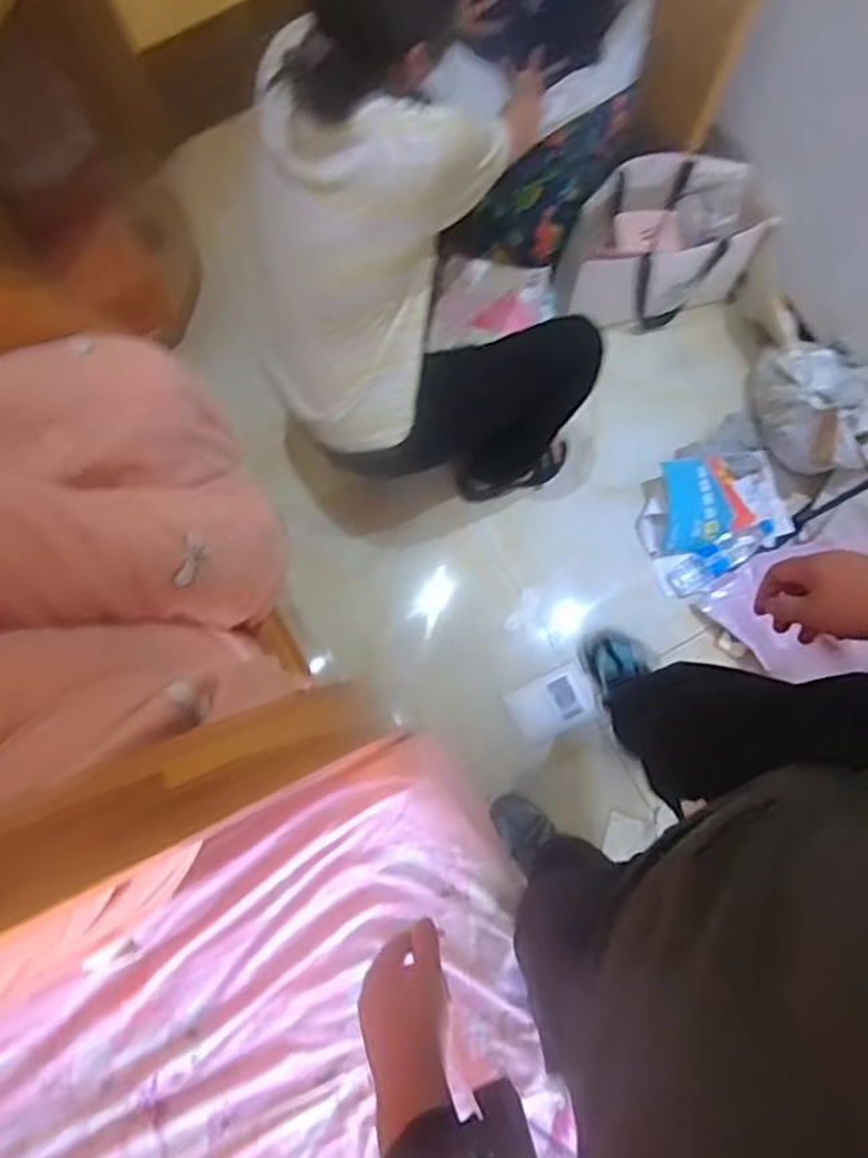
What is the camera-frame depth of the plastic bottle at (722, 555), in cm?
156.6
